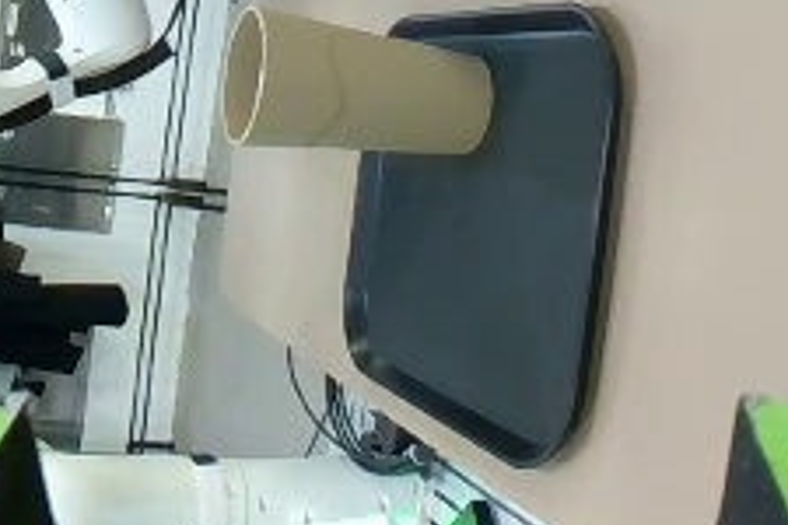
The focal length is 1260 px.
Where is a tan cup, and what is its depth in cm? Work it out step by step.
Location: (306, 85)
Endpoints: (227, 73), (490, 116)
Size in the image = sqrt((490 - 227)^2 + (116 - 73)^2) = 266 px
Physical size ≈ 17.0 cm
Distance from the camera = focal length * physical size / size in the image = 1260 * 17.0 / 266 = 80.5 cm
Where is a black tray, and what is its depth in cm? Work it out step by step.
Location: (478, 253)
Endpoints: (458, 429), (506, 12)
Size in the image = sqrt((506 - 458)^2 + (429 - 12)^2) = 420 px
Physical size ≈ 26.7 cm
Distance from the camera = focal length * physical size / size in the image = 1260 * 26.7 / 420 = 80.1 cm
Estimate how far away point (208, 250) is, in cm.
467.8
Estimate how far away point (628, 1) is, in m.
0.668
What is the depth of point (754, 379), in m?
0.530
